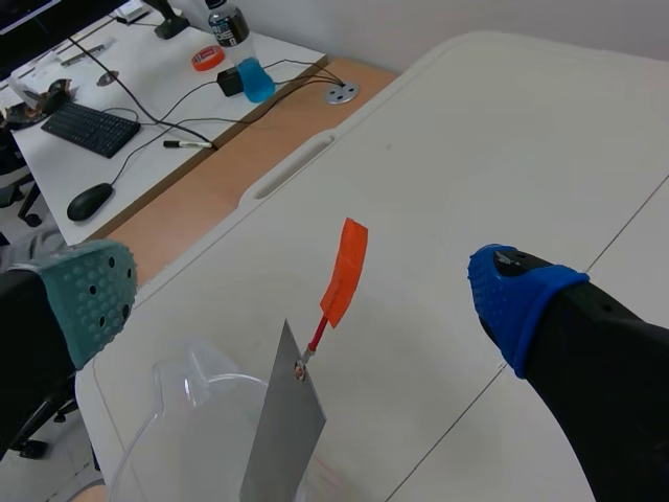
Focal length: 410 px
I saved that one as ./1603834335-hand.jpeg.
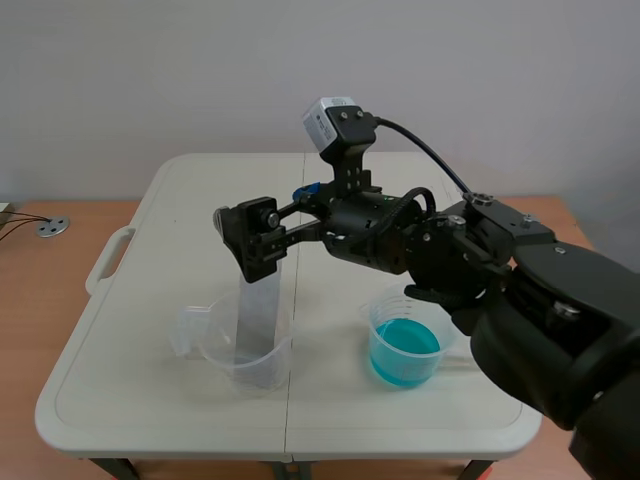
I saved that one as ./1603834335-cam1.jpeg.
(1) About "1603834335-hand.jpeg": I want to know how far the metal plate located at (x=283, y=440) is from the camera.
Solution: 16.5 cm
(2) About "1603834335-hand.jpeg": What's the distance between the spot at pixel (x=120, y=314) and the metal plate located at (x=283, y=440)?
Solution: 9.2 cm
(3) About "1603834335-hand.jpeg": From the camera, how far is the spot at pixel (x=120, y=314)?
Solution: 10.5 cm
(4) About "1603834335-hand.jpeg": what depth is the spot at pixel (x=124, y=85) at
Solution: 116.0 cm
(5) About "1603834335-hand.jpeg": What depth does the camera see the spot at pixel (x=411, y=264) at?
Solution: 31.6 cm
